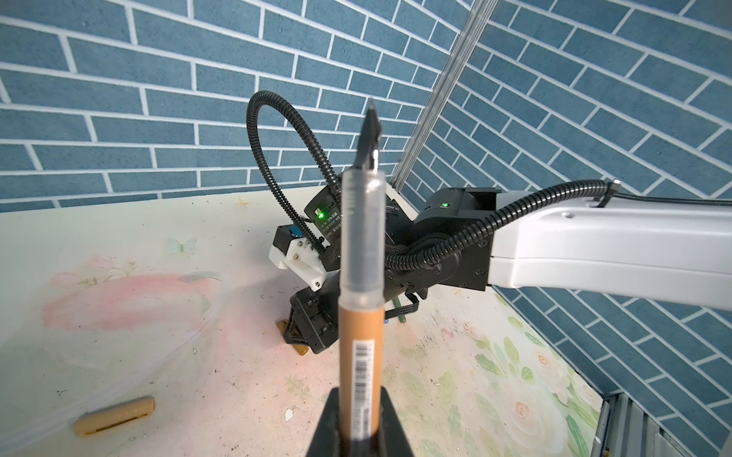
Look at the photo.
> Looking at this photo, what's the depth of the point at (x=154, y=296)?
The depth is 34.1 centimeters.
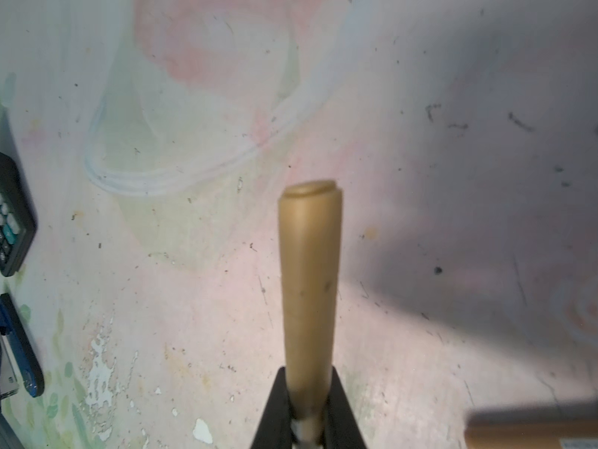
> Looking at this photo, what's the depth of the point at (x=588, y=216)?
The depth is 8.5 centimeters.
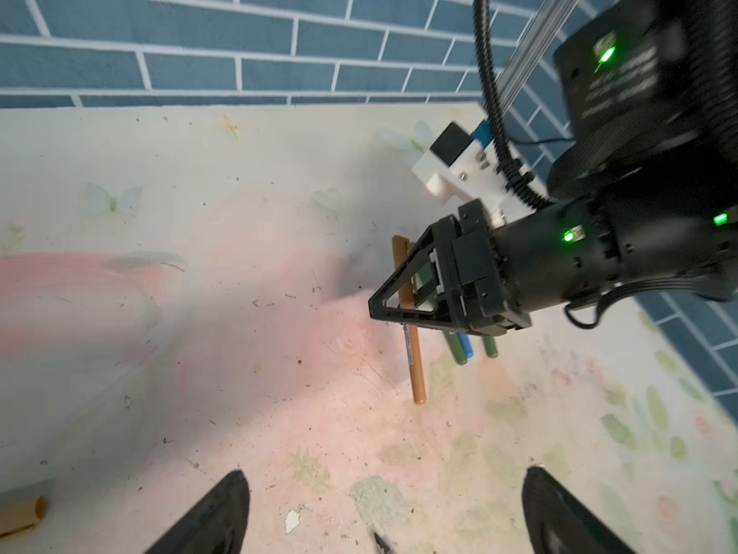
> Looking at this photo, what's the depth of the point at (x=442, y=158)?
The depth is 22.1 centimeters.
